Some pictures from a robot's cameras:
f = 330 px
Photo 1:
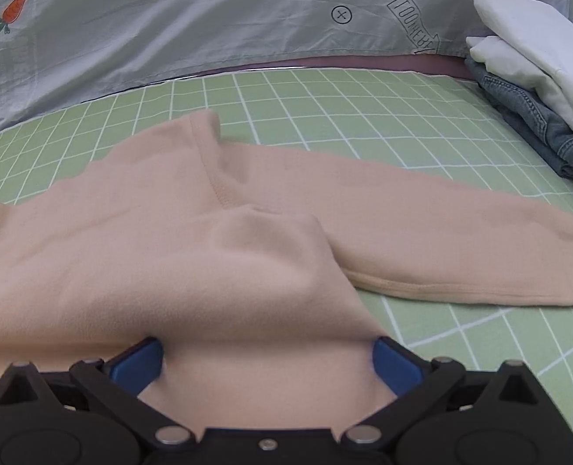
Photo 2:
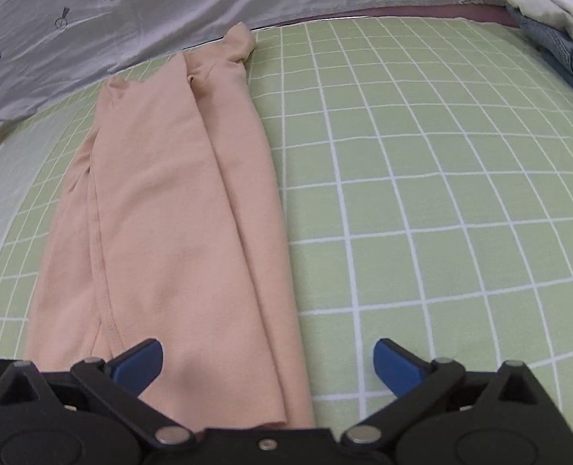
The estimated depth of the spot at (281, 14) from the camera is 446 mm.
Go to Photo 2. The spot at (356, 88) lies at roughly 298 mm from the camera.
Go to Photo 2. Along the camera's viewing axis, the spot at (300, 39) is 401 mm out.
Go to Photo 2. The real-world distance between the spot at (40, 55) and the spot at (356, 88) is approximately 621 mm.
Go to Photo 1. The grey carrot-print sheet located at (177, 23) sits 335 mm from the camera.
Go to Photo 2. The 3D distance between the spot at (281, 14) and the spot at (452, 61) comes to 283 mm.
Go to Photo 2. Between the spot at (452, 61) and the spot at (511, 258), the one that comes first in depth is the spot at (511, 258).
